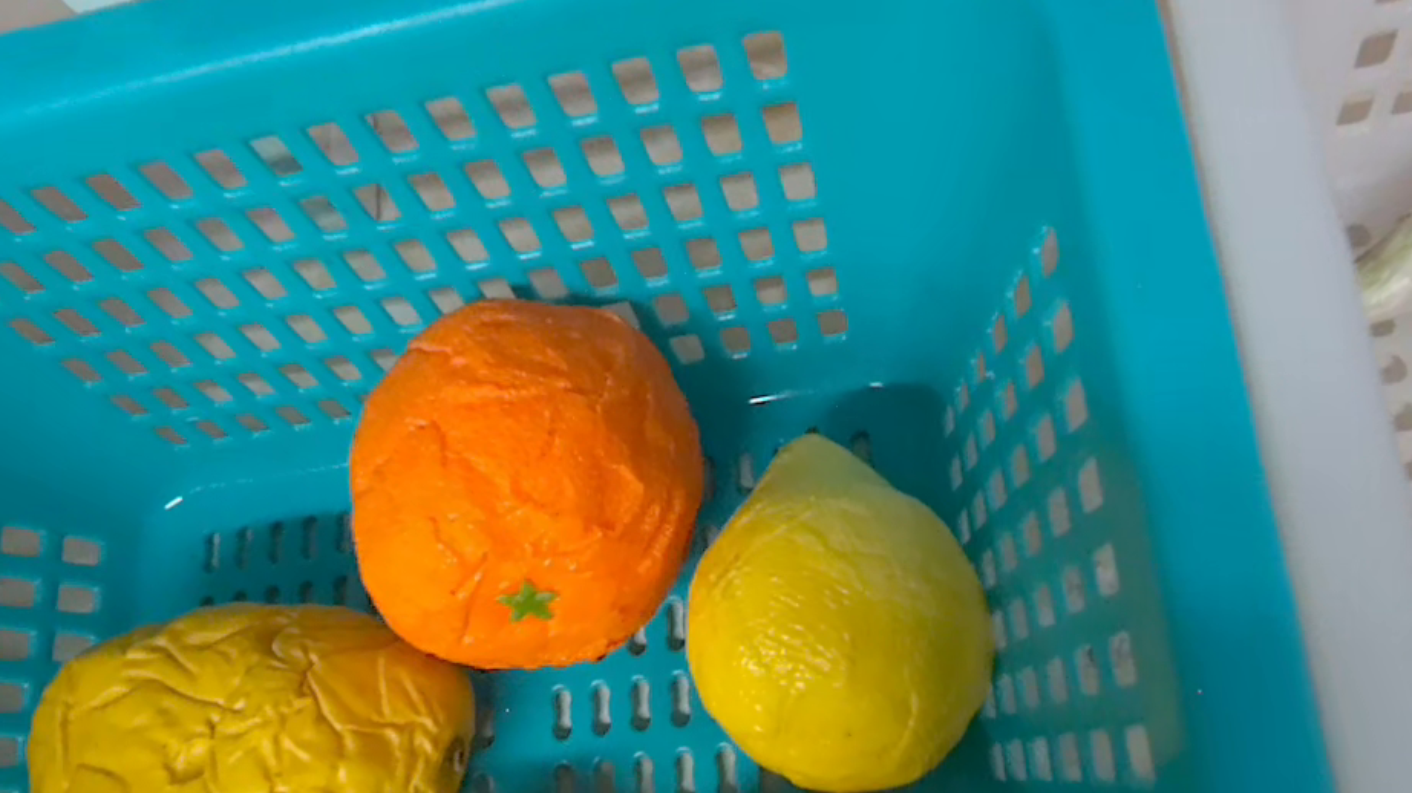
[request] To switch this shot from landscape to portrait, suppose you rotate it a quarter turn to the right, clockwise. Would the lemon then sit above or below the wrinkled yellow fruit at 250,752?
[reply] below
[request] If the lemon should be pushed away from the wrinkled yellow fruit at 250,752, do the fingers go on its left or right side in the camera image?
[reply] left
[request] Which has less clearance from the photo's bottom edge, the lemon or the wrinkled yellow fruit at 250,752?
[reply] the wrinkled yellow fruit
